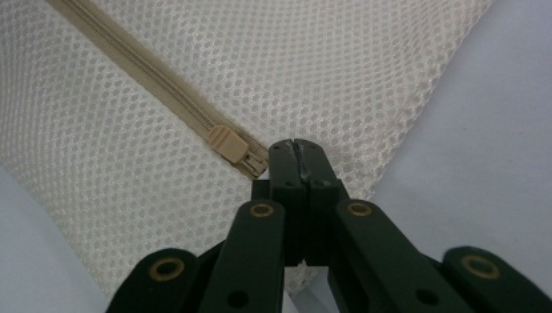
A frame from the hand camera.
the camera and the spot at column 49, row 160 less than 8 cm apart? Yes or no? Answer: no
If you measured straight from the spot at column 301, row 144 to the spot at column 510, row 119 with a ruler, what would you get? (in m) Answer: ~0.081 m
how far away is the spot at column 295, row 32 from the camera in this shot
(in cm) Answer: ~12.6 cm
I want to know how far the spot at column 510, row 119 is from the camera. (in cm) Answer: ~10.7 cm
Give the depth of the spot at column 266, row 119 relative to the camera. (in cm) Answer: ~10.5 cm
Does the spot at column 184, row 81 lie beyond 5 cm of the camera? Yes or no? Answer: yes
